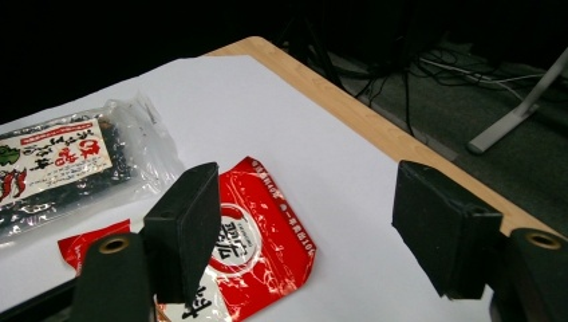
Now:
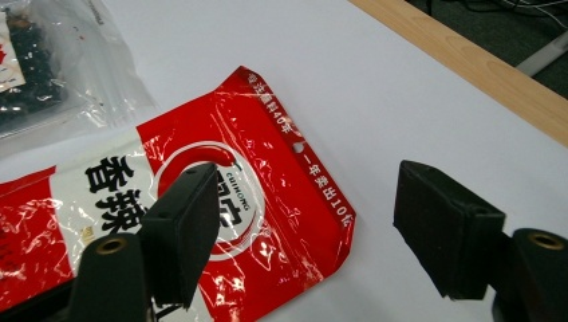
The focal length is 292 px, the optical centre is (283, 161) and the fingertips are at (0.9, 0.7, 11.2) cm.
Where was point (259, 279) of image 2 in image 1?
[257, 289]
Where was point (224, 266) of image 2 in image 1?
[235, 280]
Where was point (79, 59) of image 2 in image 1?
[143, 149]
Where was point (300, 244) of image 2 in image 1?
[283, 268]
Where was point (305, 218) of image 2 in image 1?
[286, 251]
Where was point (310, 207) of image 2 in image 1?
[289, 244]
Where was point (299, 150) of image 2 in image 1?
[283, 209]
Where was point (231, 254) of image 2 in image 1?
[239, 273]
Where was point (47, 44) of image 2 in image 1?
[123, 140]
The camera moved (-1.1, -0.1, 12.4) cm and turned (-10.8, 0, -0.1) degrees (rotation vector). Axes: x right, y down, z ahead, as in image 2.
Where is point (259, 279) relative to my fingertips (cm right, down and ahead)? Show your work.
Match in image 1: (257, 289)
Lens distortion: small
With the camera's turn undone = (257, 289) rotated by (10.8, 0, 0.1) degrees = (258, 228)
Parallax in y = 228 − 279 = -51 px
Pixels from centre = 228 − 161 = 67 px
Depth = (focal length × move down − pixels from centre × move ahead) ÷ parallax = (292 × (-0.1) − 67 × 12.4) ÷ (-51) = (-29.2 − 830.8) ÷ (-51) = -860 ÷ (-51) = 16.9 cm
Right of the camera = (x − centre x) × depth ÷ focal length = (259 − 283) × 16.9 ÷ 292 = -1.4 cm
Down from the camera = (y − centre y) × depth ÷ focal length = (279 − 161) × 16.9 ÷ 292 = 6.8 cm
From the fingertips = (right, down, depth) − fingertips = (-1.4, 6.8, 16.9) − (0.9, 0.7, 11.2) = (-2.3, 6.1, 5.7) cm
Between the fingers? no
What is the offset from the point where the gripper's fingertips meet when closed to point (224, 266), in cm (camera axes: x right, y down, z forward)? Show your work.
Match in image 1: (235, 280)
Lens distortion: small
With the camera's turn undone = (235, 280) rotated by (10.8, 0, 0.1) degrees = (238, 220)
Parallax in y = 220 − 266 = -46 px
Pixels from centre = 220 − 161 = 59 px
Depth = (focal length × move down − pixels from centre × move ahead) ÷ parallax = (292 × (-0.1) − 59 × 12.4) ÷ (-46) = (-29.2 − 731.6) ÷ (-46) = -760.8 ÷ (-46) = 16.5 cm
Right of the camera = (x − centre x) × depth ÷ focal length = (224 − 283) × 16.5 ÷ 292 = -3.3 cm
Down from the camera = (y − centre y) × depth ÷ focal length = (266 − 161) × 16.5 ÷ 292 = 5.9 cm
From the fingertips = (right, down, depth) − fingertips = (-3.3, 5.9, 16.5) − (0.9, 0.7, 11.2) = (-4.2, 5.2, 5.3) cm
Between the fingers? no
